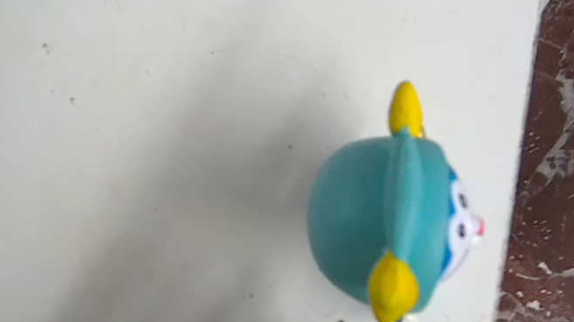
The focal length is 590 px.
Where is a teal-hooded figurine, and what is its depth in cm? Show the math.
Location: (393, 223)
Endpoints: (331, 280), (446, 160)
Size in the image = √((446 − 331)² + (280 − 160)²) = 166 px
Physical size ≈ 2.6 cm
Distance = focal length × physical size / size in the image = 590 × 2.6 / 166 = 9.2 cm
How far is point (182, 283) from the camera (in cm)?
13.3
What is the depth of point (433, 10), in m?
0.146
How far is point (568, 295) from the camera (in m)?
0.442
